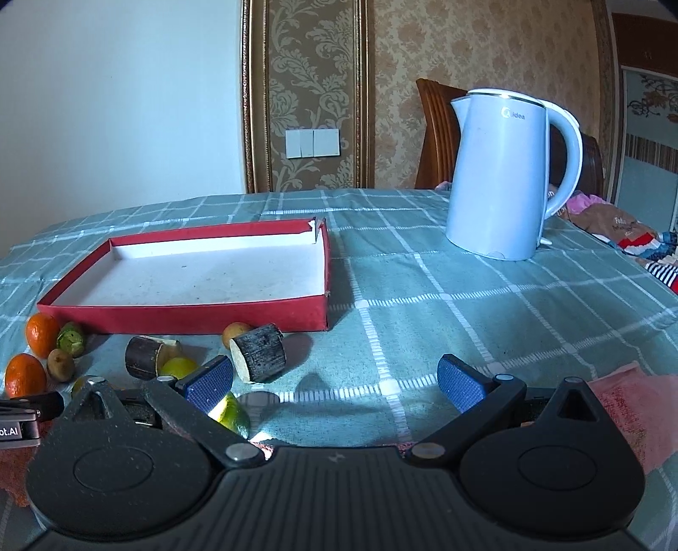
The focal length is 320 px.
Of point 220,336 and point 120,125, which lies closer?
point 220,336

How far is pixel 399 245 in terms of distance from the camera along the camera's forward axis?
1.392ft

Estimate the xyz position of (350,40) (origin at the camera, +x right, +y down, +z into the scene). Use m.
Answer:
(0.046, -0.767, 0.792)

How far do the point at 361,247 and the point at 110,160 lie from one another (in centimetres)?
88.5

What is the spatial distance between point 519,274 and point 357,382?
0.888 ft

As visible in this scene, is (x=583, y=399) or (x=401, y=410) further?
(x=401, y=410)

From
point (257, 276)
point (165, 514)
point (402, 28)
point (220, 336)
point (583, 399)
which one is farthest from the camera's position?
point (402, 28)

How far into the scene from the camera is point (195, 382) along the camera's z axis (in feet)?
0.314

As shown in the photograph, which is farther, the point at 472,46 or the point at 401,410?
the point at 472,46

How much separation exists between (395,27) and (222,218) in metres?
0.957

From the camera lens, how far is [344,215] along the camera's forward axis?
0.534m

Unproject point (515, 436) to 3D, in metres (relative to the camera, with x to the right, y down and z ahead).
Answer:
(0.039, 0.034, 0.055)

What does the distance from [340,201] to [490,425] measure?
0.591 metres

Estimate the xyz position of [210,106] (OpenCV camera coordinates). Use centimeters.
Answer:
(-38.6, -54.0, 81.0)

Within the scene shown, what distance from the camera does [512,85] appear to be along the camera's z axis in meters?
1.143

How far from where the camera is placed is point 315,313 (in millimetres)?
249

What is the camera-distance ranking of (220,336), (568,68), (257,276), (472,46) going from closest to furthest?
(220,336)
(257,276)
(472,46)
(568,68)

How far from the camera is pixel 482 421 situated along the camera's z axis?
0.214 feet

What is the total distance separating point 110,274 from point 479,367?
0.439 m

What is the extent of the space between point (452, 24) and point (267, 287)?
4.355 feet

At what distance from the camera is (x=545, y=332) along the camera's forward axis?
25.1 cm

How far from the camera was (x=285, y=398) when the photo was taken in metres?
0.199

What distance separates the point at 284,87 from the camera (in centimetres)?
79.6
